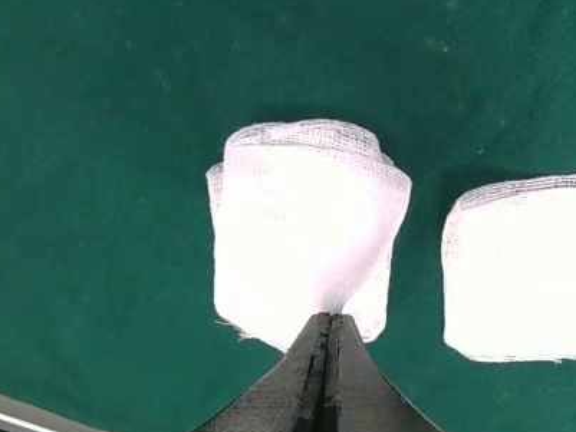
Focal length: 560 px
Tell me if the point at <196, 422> is farther away than the point at <537, 371>.
Yep.
Which sits closer to the camera, the point at <267, 71> or the point at <289, 369>, in this frame?
The point at <289, 369>.
For this image, is the point at <168, 53> less than 100 millimeters away from the camera?
Nope.
